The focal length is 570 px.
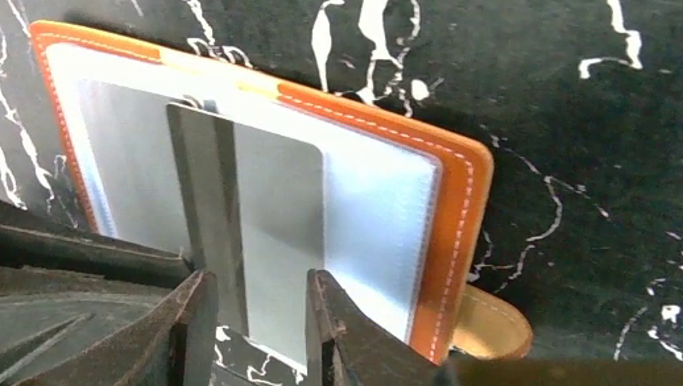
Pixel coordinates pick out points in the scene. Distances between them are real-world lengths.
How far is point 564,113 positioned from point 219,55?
0.091 metres

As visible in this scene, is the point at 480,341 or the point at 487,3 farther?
the point at 480,341

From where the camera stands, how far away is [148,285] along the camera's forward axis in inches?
7.23

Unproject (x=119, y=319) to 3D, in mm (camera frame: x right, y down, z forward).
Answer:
(-71, 40, 174)

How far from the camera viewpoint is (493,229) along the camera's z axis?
142 millimetres

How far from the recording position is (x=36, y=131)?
0.233m

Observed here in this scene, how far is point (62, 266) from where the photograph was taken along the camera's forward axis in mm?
178

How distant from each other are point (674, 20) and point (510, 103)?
3.2 cm

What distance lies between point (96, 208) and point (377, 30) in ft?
0.462

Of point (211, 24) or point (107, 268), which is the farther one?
point (107, 268)

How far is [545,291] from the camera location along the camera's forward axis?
14.3 cm

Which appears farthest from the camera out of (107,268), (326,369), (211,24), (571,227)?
(107,268)

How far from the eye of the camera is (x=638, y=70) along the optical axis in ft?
0.360

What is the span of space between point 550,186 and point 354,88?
5.1cm

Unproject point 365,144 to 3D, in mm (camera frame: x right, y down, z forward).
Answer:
(6, -12, 141)

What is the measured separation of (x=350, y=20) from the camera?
0.438ft

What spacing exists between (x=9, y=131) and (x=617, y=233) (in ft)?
0.797

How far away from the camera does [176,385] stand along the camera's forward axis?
10.3 cm

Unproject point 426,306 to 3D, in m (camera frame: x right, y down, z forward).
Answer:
(0.022, 0.030, 0.152)

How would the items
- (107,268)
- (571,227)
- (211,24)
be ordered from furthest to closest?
1. (107,268)
2. (211,24)
3. (571,227)

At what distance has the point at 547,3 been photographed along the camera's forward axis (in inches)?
4.38

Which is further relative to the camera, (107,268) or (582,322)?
(107,268)
